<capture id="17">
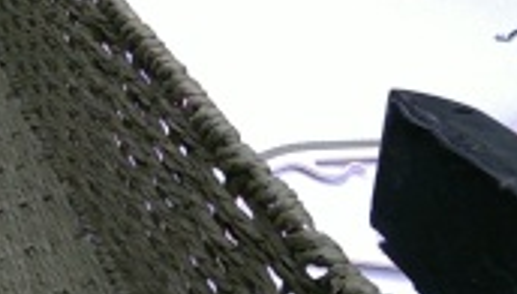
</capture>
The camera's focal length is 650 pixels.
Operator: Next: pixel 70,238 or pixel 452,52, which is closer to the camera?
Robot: pixel 70,238
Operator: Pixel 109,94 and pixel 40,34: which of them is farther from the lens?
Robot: pixel 40,34
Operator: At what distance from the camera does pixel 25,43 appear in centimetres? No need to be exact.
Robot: 29
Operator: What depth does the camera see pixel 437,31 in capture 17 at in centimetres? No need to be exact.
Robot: 45
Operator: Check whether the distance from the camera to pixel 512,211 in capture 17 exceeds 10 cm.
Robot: no
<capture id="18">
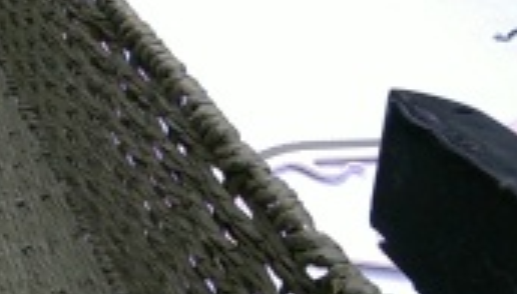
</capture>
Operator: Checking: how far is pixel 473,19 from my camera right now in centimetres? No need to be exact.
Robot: 47
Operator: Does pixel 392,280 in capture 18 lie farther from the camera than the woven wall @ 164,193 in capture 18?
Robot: yes
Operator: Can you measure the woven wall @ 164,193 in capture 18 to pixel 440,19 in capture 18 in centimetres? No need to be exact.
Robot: 32
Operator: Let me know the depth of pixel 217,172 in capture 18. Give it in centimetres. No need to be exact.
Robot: 17
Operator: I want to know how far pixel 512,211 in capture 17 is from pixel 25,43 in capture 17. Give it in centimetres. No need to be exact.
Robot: 25
